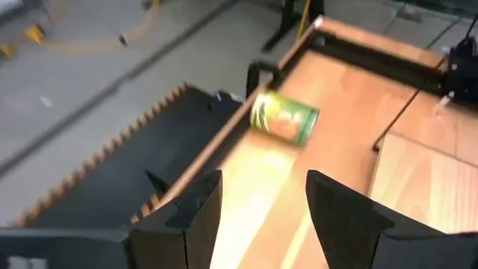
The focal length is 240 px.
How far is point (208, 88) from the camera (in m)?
1.80
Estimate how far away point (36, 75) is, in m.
1.82
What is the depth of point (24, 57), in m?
1.94
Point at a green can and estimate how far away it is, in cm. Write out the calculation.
Location: (284, 118)
Edge pixels: (253, 105), (311, 129)
Apparent span = sqrt((311 - 253)**2 + (129 - 105)**2) = 63 px
True span ~ 10.1 cm
Distance = focal length * true span / apparent span = 240 * 10.1 / 63 = 38.5 cm
